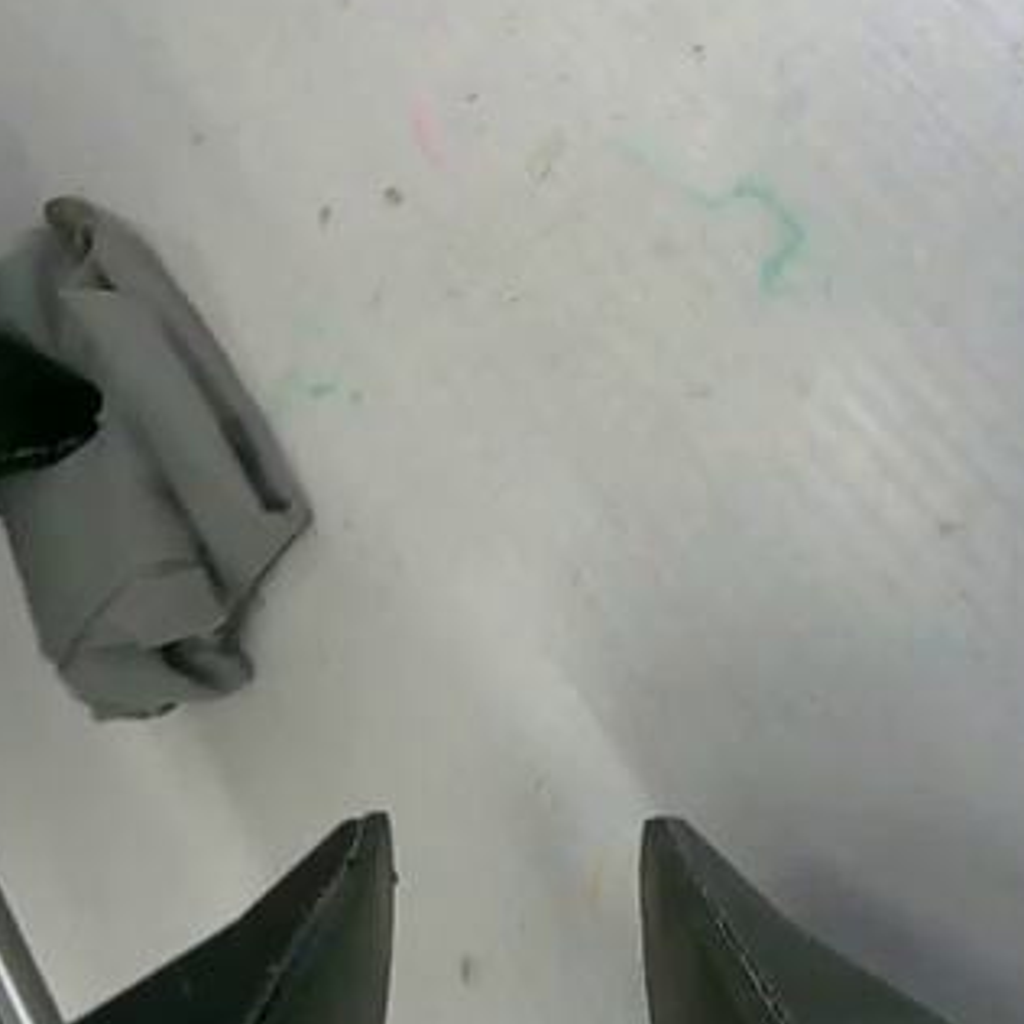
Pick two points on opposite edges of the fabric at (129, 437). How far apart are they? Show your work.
True span ~ 9.6 cm
Edges: (55, 203), (211, 694)
Span in pixels = sqrt((211 - 55)**2 + (694 - 203)**2) = 515 px
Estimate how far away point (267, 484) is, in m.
0.215
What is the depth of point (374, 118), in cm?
19.5
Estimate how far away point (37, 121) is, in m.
0.252
